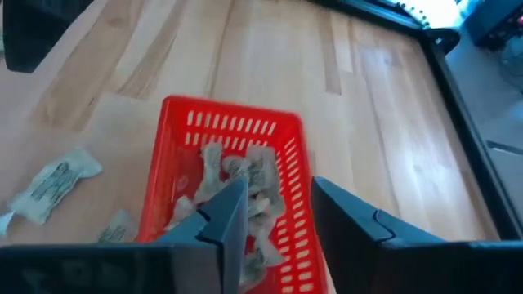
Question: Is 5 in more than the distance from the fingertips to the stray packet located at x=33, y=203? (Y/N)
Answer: N

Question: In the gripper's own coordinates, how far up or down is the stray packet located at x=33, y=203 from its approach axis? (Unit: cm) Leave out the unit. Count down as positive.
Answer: 4.4

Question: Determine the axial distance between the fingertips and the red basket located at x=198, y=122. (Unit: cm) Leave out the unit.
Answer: 11.6

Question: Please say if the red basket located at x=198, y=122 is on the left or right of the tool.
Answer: left

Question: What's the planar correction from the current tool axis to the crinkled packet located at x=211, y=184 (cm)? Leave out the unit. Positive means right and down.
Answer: (-5.0, 4.9)

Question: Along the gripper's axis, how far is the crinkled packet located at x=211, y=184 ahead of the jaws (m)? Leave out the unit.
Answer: 0.095

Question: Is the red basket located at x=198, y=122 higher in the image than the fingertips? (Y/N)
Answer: Y

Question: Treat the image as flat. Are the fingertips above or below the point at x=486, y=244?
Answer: above

